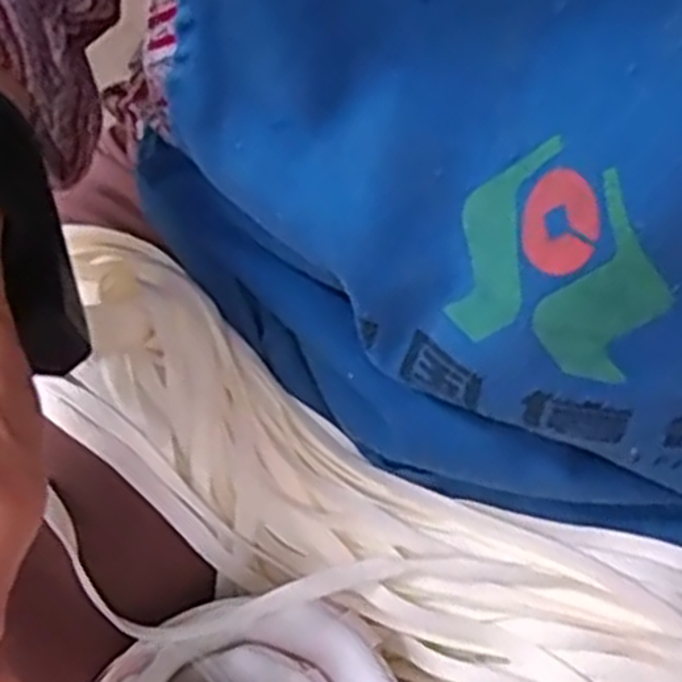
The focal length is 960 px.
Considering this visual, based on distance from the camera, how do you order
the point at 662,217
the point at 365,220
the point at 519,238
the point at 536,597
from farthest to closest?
the point at 536,597
the point at 365,220
the point at 519,238
the point at 662,217

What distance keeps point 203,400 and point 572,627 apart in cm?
15.2

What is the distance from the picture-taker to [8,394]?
0.241 m

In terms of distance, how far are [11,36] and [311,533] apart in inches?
7.50

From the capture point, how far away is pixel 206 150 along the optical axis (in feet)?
0.996

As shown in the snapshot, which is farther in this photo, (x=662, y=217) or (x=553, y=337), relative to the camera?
(x=553, y=337)

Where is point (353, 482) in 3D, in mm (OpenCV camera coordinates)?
(5, 52, 352)

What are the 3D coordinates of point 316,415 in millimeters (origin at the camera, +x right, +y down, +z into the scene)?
(-9, 28, 363)

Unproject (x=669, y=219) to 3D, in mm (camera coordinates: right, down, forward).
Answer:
(73, -27, 214)

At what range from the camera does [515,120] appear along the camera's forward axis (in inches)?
9.72

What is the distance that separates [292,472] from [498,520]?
0.077 meters

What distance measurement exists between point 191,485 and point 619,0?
0.717 feet

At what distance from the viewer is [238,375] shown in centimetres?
35.4

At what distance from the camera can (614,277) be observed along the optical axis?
0.762 feet

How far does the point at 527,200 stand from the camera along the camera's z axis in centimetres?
24.7

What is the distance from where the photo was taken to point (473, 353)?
269 millimetres

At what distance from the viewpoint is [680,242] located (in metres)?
0.217

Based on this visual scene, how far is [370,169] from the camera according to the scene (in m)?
0.272

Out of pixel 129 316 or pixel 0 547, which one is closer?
pixel 0 547

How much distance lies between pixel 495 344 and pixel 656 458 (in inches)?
2.53

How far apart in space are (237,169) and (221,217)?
0.059 m

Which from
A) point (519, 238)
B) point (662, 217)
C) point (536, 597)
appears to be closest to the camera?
point (662, 217)
